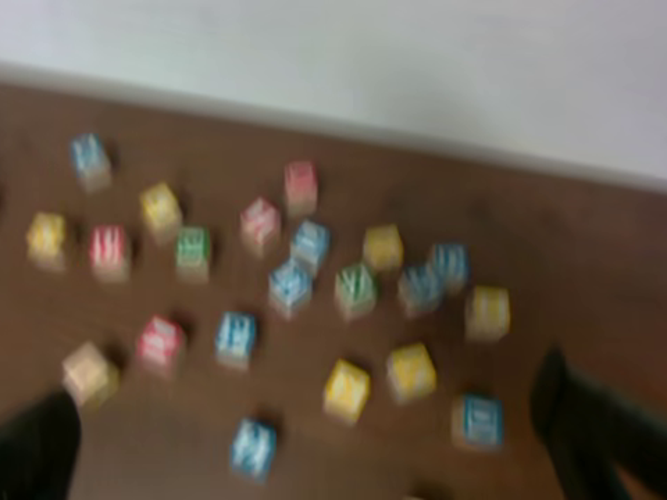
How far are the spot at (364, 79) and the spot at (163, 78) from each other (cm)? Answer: ~24.5 centimeters
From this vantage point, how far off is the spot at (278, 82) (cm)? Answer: ~50.7 centimeters
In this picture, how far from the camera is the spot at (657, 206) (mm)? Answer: ~539 millimeters
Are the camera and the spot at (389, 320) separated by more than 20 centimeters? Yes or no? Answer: yes
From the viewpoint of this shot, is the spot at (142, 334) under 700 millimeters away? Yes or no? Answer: yes
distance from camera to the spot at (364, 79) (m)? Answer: ~0.485 meters
